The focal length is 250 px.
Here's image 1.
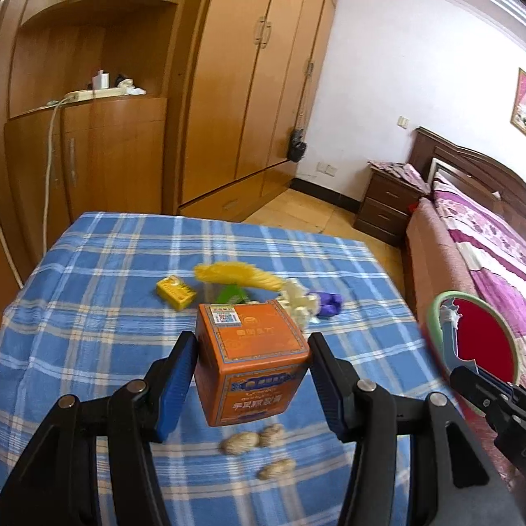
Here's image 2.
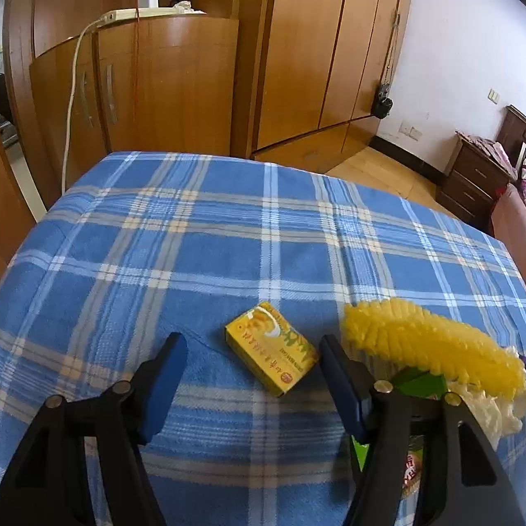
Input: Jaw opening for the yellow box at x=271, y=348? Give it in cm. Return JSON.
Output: {"result_cm": 2.9}
